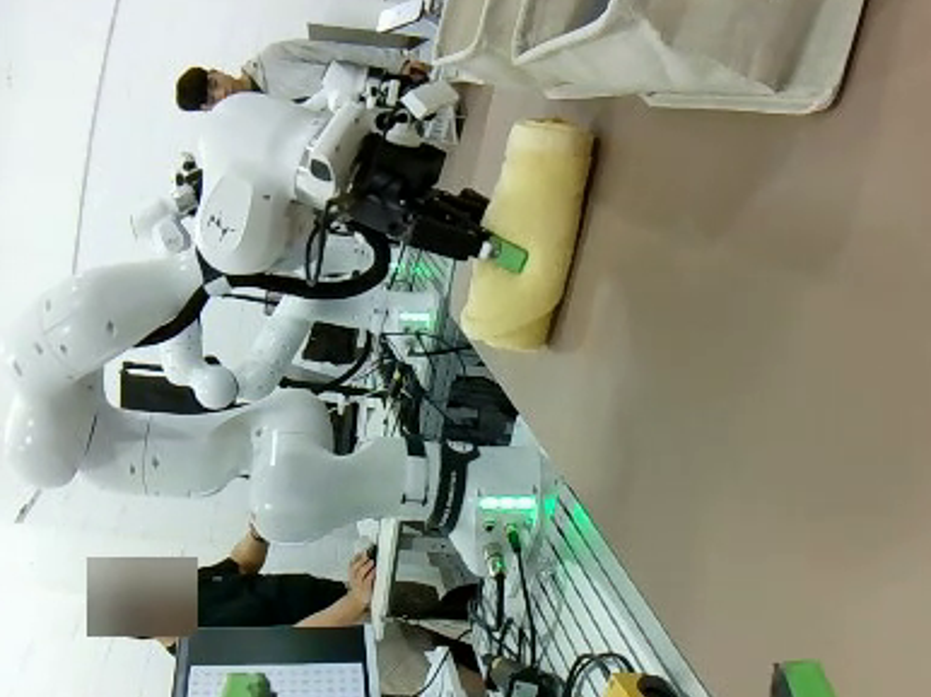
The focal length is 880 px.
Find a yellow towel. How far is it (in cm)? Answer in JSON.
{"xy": [531, 230], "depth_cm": 76.5}
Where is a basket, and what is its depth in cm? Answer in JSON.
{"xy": [729, 13], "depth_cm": 39.1}
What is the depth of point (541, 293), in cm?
78.7
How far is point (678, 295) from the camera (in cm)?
57.5
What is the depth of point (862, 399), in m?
0.383
